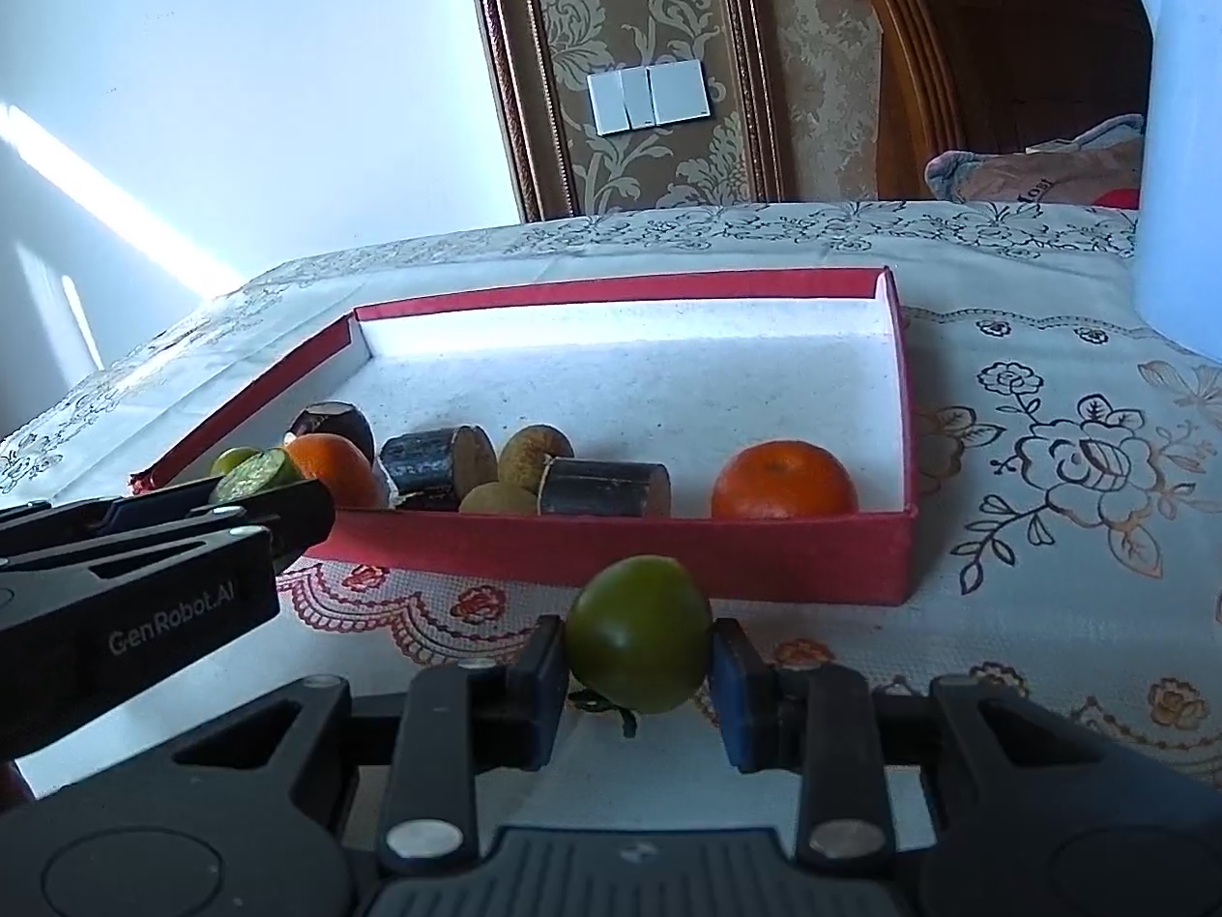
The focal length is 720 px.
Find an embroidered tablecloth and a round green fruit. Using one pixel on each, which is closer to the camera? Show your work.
Embroidered tablecloth: pixel (1142, 474), depth: about 21.8 cm
Round green fruit: pixel (639, 634), depth: about 13.1 cm
Compare the depths: 13.1 < 21.8
Answer: round green fruit
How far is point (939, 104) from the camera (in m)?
1.013
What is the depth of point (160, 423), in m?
0.432
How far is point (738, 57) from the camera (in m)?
0.960
